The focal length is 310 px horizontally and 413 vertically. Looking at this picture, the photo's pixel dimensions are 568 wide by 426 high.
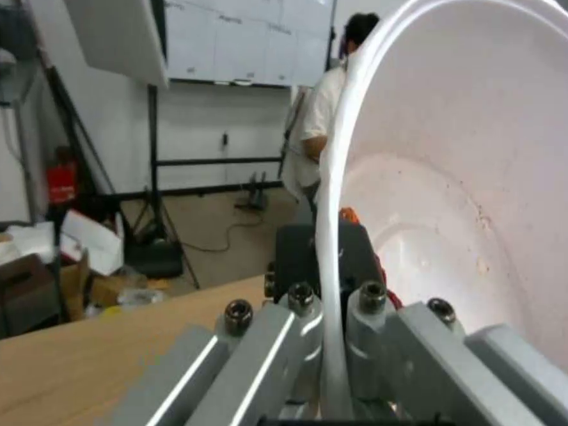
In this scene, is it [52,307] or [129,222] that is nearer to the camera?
[52,307]

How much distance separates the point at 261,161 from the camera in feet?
10.024

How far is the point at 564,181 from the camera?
195 millimetres

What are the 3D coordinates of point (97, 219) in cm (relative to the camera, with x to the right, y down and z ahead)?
(-126.4, 3.1, 209.6)

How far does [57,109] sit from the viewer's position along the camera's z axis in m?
2.134

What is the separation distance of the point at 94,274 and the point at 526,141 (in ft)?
6.011

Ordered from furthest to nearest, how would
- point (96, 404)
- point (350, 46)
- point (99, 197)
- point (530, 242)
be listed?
point (99, 197) → point (350, 46) → point (96, 404) → point (530, 242)

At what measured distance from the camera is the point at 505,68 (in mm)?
183

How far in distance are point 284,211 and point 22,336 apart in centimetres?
262.0

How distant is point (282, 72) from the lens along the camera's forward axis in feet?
9.351

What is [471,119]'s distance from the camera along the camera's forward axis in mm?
205

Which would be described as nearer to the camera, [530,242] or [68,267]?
[530,242]

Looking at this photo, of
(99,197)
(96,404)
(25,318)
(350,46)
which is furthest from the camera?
(99,197)

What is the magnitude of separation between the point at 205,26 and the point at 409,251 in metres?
2.549

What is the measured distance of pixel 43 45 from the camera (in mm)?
2071

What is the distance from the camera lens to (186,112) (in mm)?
2637

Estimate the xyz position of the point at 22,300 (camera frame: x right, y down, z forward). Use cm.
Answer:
(-61.9, 15.5, 72.8)

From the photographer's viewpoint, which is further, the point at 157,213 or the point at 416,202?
the point at 157,213

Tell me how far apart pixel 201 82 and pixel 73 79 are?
89.5 centimetres

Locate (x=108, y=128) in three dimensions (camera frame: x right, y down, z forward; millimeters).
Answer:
(-1386, -499, 2448)

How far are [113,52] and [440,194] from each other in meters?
1.600

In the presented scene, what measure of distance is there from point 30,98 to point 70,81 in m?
0.742

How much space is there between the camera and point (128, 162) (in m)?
2.602
